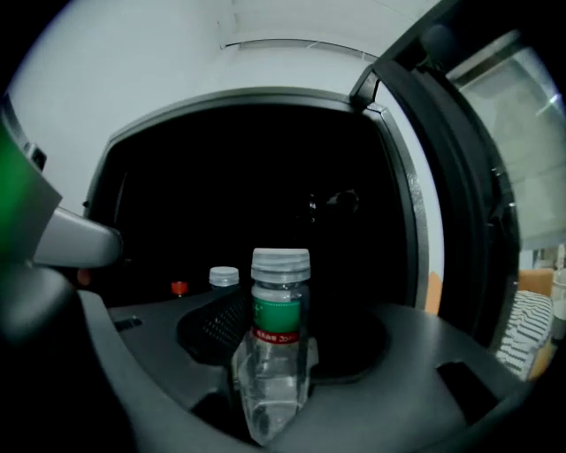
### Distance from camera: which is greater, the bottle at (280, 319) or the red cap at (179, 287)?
The red cap, I'd say.

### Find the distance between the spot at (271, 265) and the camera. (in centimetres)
Maybe 8 centimetres.

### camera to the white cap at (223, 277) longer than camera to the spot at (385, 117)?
yes

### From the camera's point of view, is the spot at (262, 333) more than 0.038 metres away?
yes

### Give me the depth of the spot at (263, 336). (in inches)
Depth: 3 inches.

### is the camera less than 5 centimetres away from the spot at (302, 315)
no

